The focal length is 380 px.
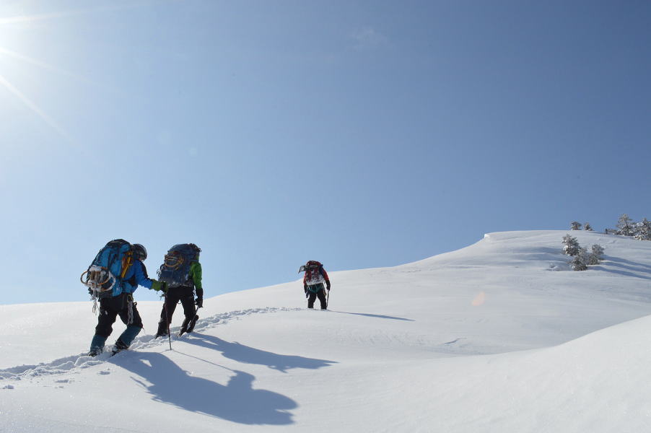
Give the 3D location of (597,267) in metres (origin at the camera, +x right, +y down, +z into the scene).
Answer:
(21.45, 4.02, 30.02)

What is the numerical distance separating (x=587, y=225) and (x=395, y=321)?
226 ft

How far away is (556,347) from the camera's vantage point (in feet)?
10.1

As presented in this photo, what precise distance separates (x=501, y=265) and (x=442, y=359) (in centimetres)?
2873

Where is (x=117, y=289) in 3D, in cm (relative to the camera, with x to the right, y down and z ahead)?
(-326, 115, 595)

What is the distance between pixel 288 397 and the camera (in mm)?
3859

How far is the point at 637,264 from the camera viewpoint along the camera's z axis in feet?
102

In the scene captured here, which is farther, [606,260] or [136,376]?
[606,260]

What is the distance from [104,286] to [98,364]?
1224 millimetres

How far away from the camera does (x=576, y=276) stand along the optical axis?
22062mm

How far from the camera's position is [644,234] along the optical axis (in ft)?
163

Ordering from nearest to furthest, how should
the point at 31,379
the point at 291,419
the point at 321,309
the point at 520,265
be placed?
the point at 291,419
the point at 31,379
the point at 321,309
the point at 520,265

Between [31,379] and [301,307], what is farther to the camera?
[301,307]

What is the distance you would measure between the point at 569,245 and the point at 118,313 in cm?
3855

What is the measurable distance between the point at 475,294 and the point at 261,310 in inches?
389

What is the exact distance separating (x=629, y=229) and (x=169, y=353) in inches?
2874

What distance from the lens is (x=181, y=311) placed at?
41.5ft

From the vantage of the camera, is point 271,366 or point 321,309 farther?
point 321,309

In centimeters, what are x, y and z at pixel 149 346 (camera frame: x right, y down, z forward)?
(-294, 218, 635)

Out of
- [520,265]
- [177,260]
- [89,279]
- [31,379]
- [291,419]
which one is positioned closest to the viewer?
[291,419]

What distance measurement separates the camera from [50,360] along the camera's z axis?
559 cm

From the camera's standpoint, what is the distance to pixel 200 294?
26.1 ft

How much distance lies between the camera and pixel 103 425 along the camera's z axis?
2.53m
